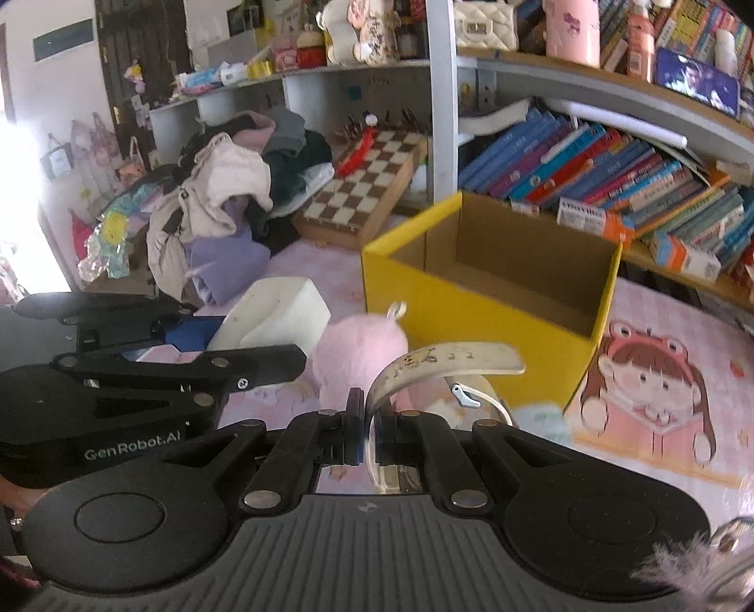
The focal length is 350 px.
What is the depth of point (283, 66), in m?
0.678
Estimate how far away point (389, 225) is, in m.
0.641
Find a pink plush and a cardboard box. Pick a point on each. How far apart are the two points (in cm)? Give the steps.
Pink plush: pixel (354, 349), depth ≈ 27.3 cm
Cardboard box: pixel (475, 269), depth ≈ 51.8 cm
Gap across the image ≈ 20.1 cm
Depth gap = 51.8 − 27.3 = 24.5 cm
Distance = √(gap across the image² + depth gap²) = √(20.1² + 24.5²) = 31.7 cm
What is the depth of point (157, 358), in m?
0.417
